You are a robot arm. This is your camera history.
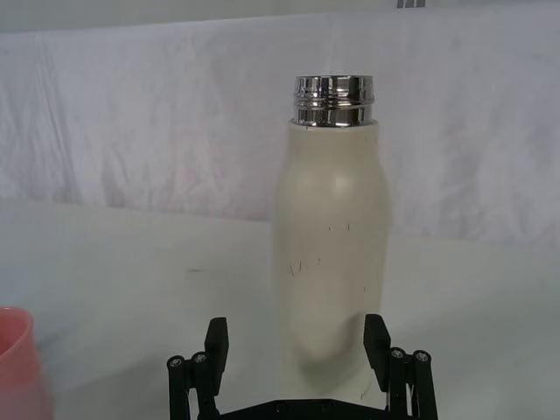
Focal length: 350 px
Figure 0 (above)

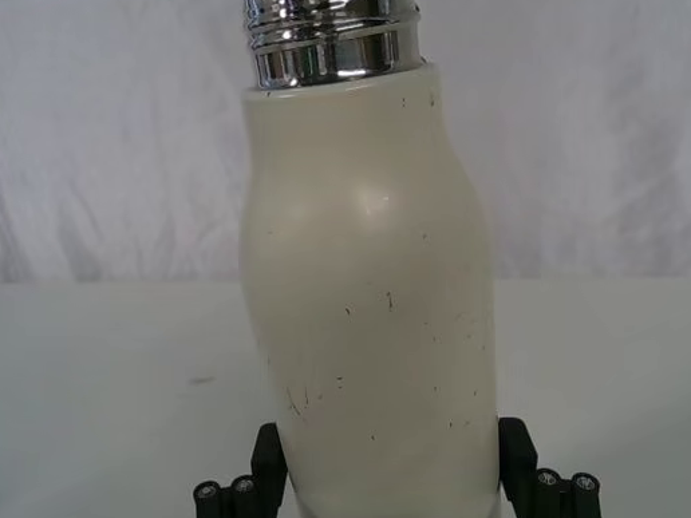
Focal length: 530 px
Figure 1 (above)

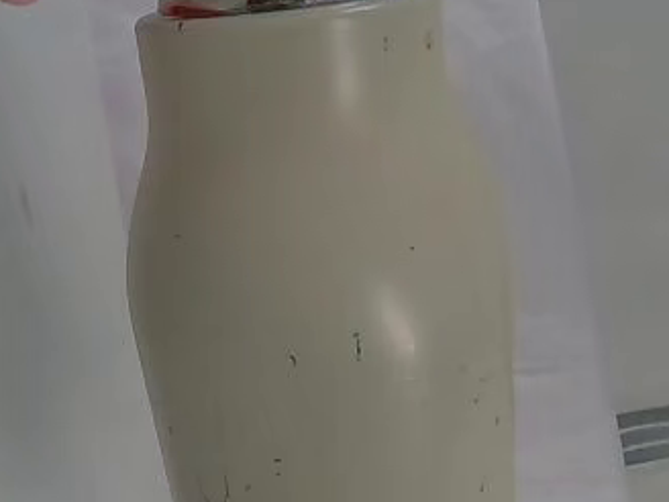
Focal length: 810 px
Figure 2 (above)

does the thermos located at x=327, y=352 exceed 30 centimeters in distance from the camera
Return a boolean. False
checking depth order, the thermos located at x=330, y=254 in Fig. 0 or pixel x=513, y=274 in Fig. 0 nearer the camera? thermos located at x=330, y=254 in Fig. 0
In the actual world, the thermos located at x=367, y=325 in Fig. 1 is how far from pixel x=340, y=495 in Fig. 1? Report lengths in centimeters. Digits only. 5.4
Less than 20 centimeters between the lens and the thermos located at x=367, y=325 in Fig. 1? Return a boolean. True
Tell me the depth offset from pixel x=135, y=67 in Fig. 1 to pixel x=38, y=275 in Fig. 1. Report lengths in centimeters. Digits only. 15.0
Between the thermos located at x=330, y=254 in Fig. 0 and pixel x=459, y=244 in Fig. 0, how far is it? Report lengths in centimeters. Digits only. 40.2
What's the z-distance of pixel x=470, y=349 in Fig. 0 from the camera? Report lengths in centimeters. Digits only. 30.3
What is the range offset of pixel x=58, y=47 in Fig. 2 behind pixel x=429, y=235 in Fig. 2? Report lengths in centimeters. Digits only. 33.5
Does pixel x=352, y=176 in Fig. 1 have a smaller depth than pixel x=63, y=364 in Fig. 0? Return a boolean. True
